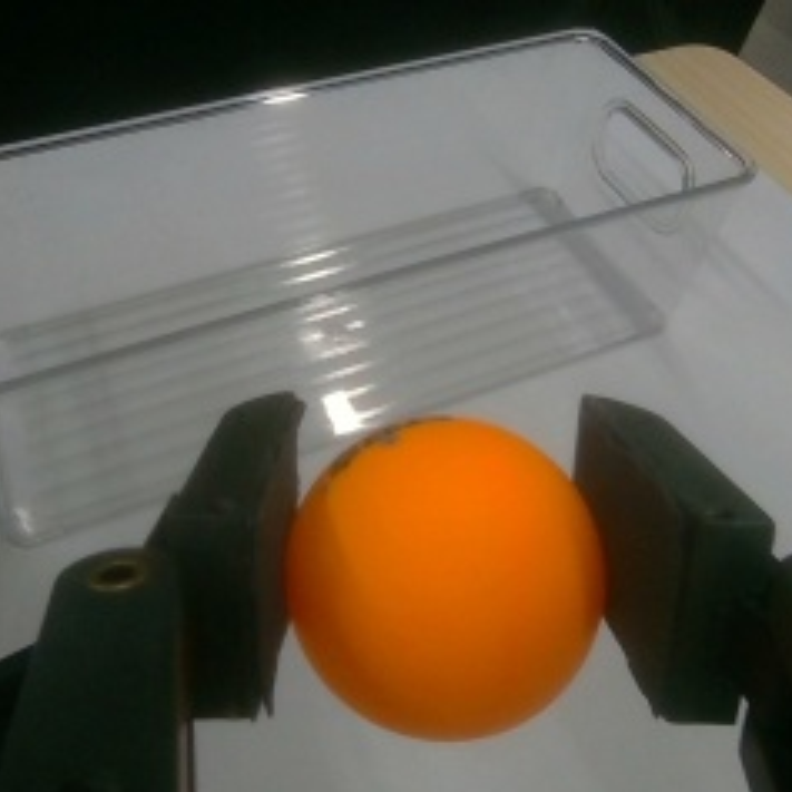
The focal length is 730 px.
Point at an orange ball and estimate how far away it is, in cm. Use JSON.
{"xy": [446, 569], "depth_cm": 6.6}
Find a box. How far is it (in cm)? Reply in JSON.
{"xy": [369, 242], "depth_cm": 31.1}
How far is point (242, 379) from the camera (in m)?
0.207
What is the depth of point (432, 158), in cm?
29.6
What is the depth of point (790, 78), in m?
1.688
